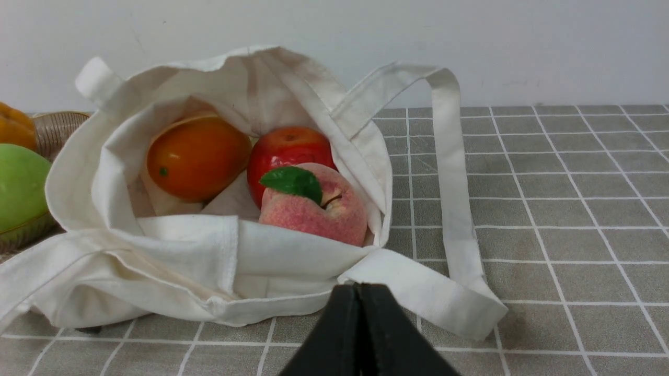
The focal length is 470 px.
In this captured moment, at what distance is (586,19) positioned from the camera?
0.458 meters

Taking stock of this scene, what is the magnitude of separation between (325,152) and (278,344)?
0.430 feet

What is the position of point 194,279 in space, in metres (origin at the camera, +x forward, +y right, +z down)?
(0.256, -0.081, 0.045)

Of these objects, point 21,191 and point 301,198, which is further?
point 21,191

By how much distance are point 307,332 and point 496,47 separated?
35.2 cm

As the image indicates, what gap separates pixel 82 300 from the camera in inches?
10.68

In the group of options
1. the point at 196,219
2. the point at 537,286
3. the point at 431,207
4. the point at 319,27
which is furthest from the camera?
the point at 319,27

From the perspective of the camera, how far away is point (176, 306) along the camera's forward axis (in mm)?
268

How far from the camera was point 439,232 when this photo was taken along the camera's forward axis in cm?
36.2

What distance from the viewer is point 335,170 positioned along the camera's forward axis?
1.057 ft

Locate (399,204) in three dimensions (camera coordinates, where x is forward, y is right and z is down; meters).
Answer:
(0.394, 0.045, 0.007)

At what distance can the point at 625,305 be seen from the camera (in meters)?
0.294

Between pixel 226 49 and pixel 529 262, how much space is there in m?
0.381

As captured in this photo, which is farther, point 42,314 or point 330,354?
point 42,314

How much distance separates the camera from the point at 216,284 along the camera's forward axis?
0.841 ft

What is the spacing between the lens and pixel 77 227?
0.902 feet

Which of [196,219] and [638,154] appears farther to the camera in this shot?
[638,154]

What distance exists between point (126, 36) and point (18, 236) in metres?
0.263

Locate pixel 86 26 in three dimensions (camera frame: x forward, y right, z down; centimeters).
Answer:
(53.2, -28.8, -19.0)

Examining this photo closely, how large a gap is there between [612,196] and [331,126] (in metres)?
0.240

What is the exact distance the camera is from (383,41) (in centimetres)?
49.4

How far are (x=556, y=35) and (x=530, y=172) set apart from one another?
155mm

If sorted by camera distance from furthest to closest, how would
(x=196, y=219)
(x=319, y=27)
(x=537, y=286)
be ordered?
1. (x=319, y=27)
2. (x=537, y=286)
3. (x=196, y=219)
